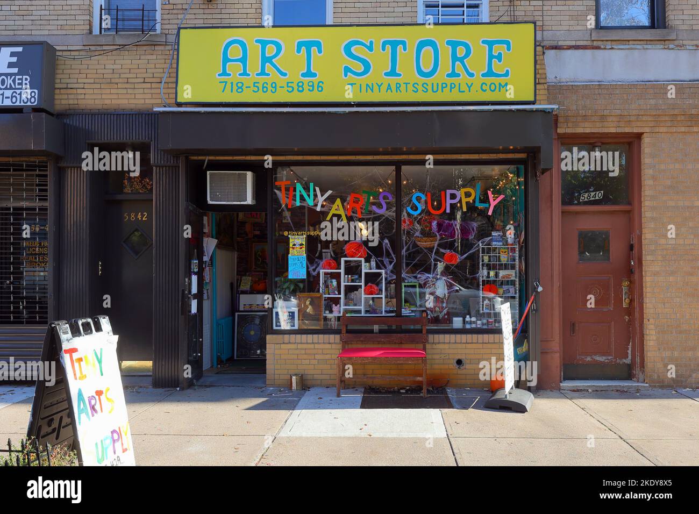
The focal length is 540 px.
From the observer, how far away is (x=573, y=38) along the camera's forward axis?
734 centimetres

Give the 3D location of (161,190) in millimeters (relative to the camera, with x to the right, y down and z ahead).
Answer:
(-2565, -906, 7352)

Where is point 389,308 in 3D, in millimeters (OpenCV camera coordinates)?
(543, 714, 7406)

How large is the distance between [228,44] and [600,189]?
17.8 feet

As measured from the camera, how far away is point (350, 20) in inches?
295

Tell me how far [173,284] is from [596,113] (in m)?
6.14

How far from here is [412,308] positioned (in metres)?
7.43

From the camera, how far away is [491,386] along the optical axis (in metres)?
7.07

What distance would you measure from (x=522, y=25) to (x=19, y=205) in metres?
7.26

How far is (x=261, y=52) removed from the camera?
6848mm

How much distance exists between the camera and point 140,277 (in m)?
7.71

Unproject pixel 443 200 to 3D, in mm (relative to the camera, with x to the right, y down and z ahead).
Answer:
(1292, -774, 7414)

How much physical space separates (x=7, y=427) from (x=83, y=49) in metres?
5.04

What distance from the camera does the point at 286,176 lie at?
7.50 m

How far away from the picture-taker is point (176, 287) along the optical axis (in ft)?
24.0

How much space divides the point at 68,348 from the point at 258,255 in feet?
19.0

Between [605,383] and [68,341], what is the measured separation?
21.9ft

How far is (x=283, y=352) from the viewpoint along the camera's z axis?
7.32m
